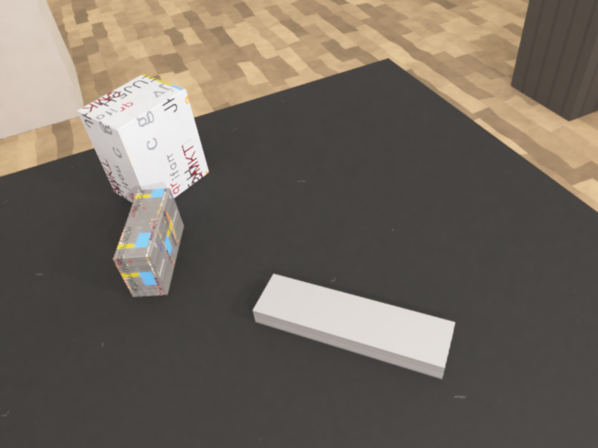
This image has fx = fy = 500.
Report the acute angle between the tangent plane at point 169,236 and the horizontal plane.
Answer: 90°
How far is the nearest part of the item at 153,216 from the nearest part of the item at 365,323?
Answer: 0.074 m
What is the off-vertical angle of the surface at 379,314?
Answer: 90°
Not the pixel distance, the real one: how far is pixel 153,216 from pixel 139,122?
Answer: 0.080 m
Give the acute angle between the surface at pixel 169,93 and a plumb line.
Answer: 88°
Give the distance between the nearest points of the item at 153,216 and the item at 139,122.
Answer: 0.019 m
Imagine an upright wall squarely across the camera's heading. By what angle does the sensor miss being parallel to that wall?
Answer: 44°
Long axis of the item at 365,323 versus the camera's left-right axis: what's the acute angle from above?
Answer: 23°
